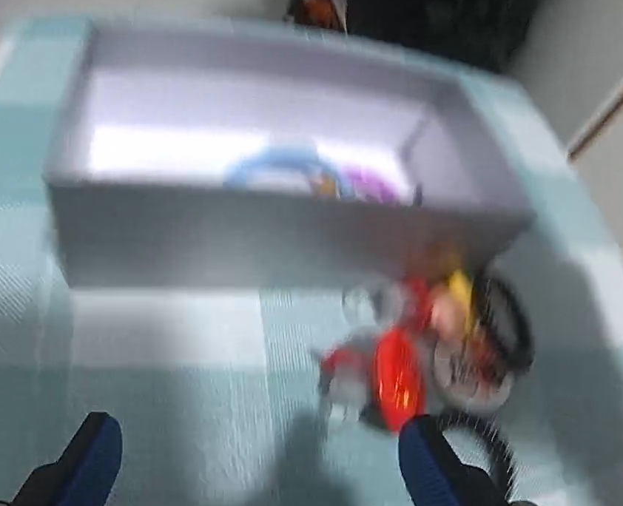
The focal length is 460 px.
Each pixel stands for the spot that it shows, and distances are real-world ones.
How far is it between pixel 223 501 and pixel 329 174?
139mm

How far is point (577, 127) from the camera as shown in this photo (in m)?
0.424

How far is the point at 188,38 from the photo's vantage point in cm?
17.2

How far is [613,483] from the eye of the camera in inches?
6.95

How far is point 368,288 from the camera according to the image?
180mm

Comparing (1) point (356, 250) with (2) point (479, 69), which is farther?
(2) point (479, 69)

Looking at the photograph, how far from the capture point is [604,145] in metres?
0.435

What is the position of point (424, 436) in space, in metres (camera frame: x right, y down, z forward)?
(0.027, 0.041, 0.097)

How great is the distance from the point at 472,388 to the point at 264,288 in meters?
0.095

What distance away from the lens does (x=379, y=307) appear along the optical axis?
7.13 inches

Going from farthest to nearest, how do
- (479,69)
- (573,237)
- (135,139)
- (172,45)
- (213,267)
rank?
(479,69), (573,237), (135,139), (172,45), (213,267)

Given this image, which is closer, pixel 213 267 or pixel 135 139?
pixel 213 267

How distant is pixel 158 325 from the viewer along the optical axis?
6.11 inches

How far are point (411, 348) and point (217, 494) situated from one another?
3.26 inches

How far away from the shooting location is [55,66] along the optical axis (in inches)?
8.60

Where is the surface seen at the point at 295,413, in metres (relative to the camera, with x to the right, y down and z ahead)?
(-0.005, 0.056, 0.153)

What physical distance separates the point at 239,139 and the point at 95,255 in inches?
4.30

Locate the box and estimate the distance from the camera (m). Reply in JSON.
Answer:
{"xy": [281, 218], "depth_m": 0.133}
